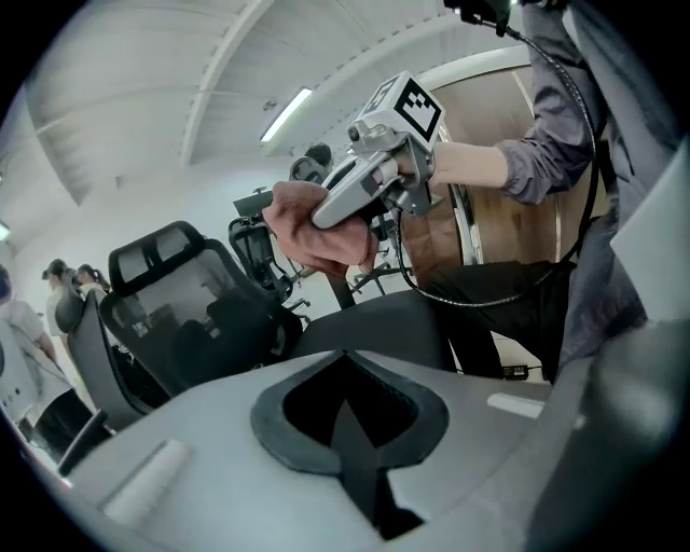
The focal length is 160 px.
farther from viewpoint the point at column 378, row 202 vs the point at column 298, row 382 = the point at column 378, row 202
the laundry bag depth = no laundry bag in view
line length the point at column 246, row 162 to the point at column 215, row 185 = 935 mm
